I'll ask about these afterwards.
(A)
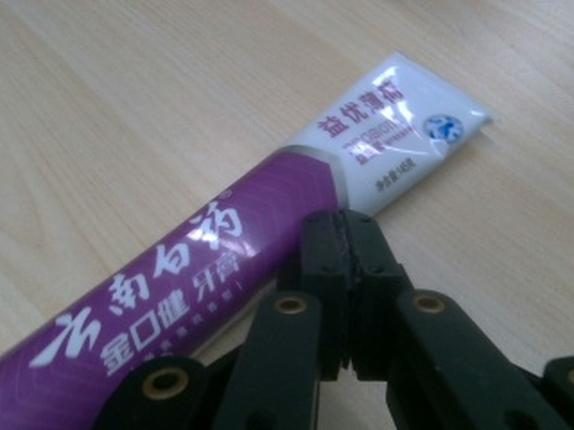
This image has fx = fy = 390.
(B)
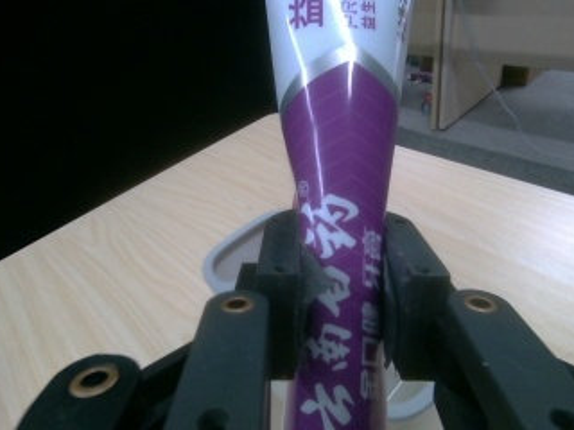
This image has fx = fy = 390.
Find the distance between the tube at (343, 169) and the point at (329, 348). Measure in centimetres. 3.7 cm
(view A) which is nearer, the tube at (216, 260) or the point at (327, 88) The tube at (216, 260)
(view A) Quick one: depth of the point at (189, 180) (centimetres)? 13.8 cm
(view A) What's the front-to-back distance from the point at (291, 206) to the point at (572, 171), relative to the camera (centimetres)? 4.3 cm
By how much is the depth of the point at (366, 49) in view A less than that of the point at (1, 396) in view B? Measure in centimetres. 16.7 cm
